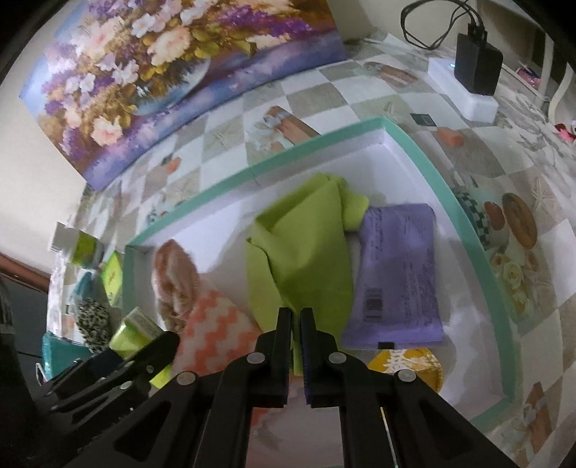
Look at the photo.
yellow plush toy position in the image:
not in frame
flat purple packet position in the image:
(396, 274)
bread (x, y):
bread not visible
